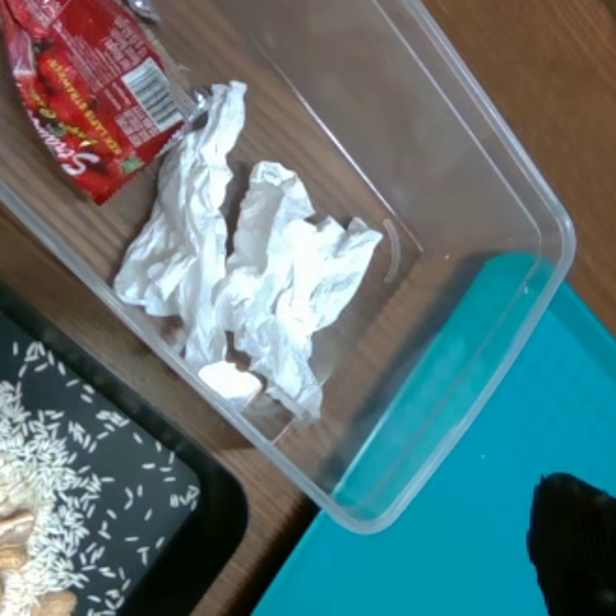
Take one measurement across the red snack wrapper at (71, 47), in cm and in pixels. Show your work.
True span ≈ 6.2 cm
Edge pixels: (18, 86), (126, 8)
Apparent span = sqrt((126 - 18)^2 + (86 - 8)^2) = 133 px
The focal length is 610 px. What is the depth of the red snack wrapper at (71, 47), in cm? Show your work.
Depth = focal length * true span / apparent span = 610 * 6.2 / 133 = 28.4 cm
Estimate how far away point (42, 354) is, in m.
0.291
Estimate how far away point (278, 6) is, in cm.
31.2
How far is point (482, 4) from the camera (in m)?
0.409
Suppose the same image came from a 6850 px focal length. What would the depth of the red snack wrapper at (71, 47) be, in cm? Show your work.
Depth = focal length * true span / apparent span = 6850 * 6.2 / 133 = 319.3 cm
